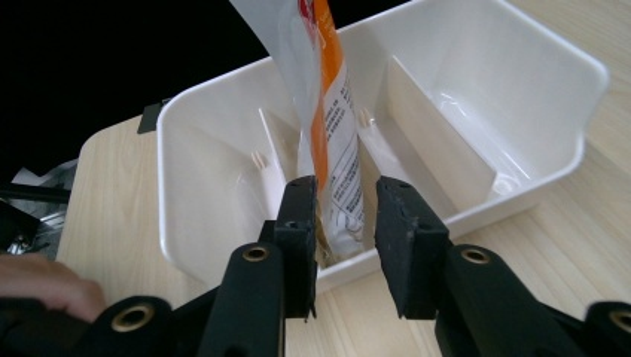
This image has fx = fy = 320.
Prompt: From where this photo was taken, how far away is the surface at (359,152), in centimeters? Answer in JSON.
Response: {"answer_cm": 21.8}

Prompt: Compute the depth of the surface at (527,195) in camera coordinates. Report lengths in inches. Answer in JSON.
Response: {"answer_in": 7.1}

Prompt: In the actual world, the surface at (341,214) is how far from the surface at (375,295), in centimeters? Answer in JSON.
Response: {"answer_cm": 6.6}

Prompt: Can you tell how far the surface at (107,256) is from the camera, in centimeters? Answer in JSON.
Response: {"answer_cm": 27.7}

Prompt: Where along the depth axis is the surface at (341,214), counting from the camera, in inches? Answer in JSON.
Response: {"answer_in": 7.1}

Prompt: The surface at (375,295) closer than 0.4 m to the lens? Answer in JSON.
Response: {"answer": true}

